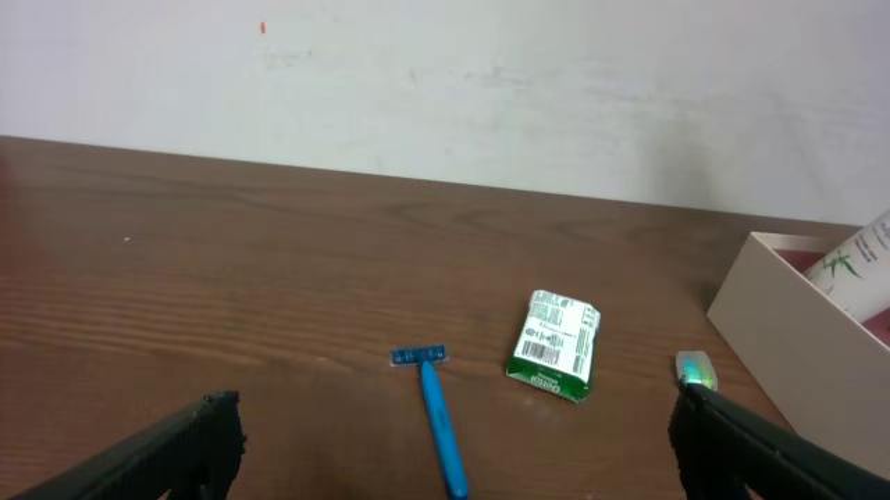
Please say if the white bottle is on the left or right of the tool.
right
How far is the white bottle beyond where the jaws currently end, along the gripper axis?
196 mm
